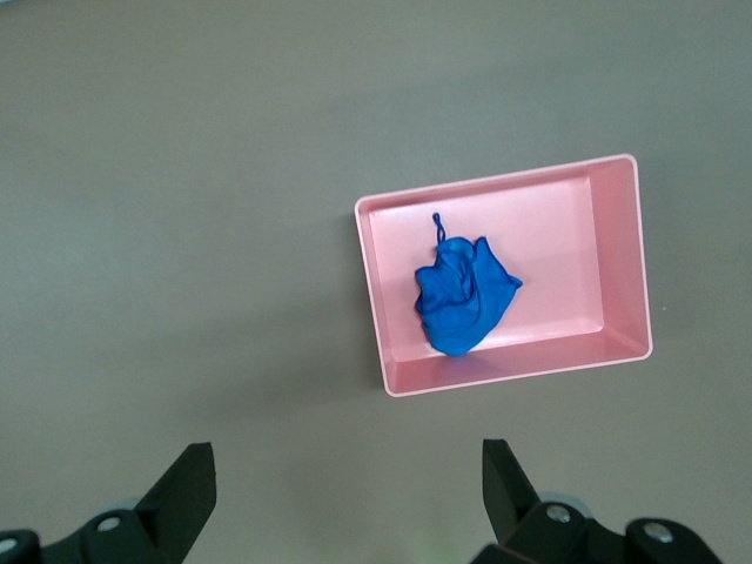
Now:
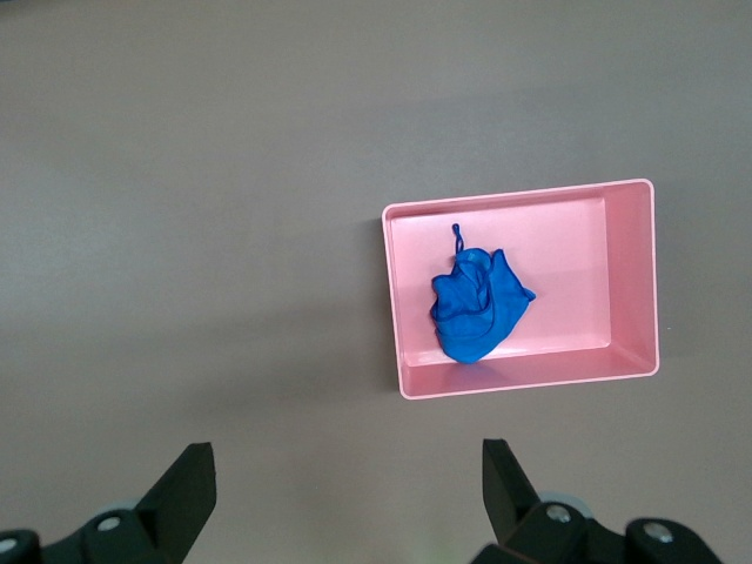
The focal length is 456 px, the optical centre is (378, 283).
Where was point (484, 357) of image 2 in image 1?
[473, 349]
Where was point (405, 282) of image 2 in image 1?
[388, 276]
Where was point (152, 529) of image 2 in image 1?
on the gripper
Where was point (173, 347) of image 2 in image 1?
[154, 355]
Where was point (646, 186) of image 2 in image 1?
[629, 162]
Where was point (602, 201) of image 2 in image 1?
[586, 180]
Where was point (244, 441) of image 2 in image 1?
[234, 447]
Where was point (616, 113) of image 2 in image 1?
[596, 88]
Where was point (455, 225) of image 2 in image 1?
[435, 214]
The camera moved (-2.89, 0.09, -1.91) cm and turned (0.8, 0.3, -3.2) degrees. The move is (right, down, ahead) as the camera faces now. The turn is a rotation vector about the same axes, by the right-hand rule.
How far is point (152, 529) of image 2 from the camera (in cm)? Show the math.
Match in image 1: it moves with the camera, so can't triangulate
Depth by eye ≈ 11.3 cm
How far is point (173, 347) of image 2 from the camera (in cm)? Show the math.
Match in image 1: (154, 355)
Lens distortion: small
Corrected for the turn = (154, 355) rotated by (-0.8, -0.3, 3.2) degrees = (147, 349)
Parallax in x = 147 − 173 = -26 px
Pixels from centre = 147 − 378 = -231 px
Depth = (focal length × move right − pixels from centre × move ahead) ÷ parallax = (456 × (-2.89) − (-231) × (-1.91)) ÷ (-26) = (-1317.84 − 441.21) ÷ (-26) = -1759.05 ÷ (-26) = 67.7 cm
